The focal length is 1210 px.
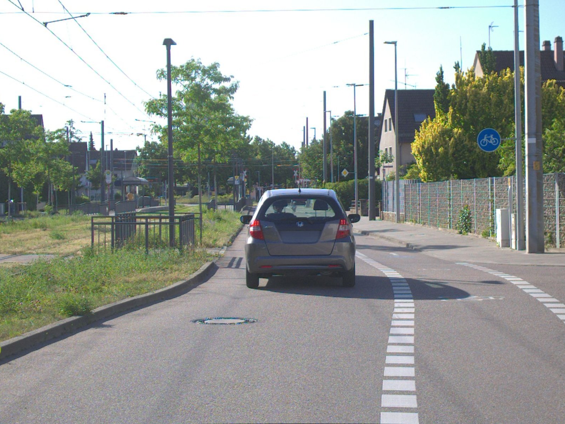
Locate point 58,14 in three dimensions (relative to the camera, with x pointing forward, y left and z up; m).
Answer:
(29.06, 5.37, 4.70)

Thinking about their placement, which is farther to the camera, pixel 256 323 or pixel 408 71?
pixel 408 71

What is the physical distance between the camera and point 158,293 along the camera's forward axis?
16.6m

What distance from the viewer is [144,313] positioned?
48.2ft

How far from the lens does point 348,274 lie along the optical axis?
1736 centimetres

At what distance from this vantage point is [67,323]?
42.7ft

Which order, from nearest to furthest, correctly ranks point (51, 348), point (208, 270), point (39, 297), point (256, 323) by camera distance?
1. point (51, 348)
2. point (256, 323)
3. point (39, 297)
4. point (208, 270)

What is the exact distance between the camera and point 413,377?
9.93 metres

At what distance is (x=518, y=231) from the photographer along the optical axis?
107ft

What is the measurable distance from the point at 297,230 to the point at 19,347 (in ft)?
22.6

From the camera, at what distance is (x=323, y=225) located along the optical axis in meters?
17.5

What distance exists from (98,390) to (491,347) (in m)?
4.28

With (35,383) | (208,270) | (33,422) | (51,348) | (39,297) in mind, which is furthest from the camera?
(208,270)

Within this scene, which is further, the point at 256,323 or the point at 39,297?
the point at 39,297

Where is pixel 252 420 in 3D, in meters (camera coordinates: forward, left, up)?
(8.06, 0.20, -1.38)

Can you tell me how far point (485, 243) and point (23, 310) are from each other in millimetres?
22075

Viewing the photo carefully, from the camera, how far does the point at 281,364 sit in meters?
10.6

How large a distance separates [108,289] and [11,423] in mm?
8748

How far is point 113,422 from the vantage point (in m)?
7.93

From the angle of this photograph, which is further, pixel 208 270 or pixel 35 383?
pixel 208 270

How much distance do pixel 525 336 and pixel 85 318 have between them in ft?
15.6

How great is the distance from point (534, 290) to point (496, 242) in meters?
17.0

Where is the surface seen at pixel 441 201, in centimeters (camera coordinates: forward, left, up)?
(4951, -650, 42)
